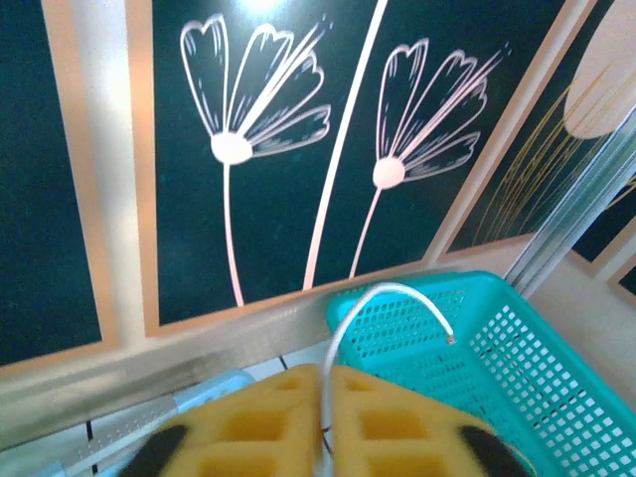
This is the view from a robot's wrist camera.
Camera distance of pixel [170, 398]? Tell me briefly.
Looks like 31.4 centimeters.
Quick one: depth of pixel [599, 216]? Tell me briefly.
Maybe 56.8 centimeters.
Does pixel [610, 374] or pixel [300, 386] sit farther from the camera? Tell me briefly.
Pixel [610, 374] is the more distant one.
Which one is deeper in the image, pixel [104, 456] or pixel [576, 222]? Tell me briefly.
Pixel [576, 222], it's more distant.
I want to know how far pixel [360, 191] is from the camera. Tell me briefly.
Close to 34.0 centimeters.
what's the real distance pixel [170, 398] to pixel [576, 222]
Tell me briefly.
Just about 58.9 centimeters.
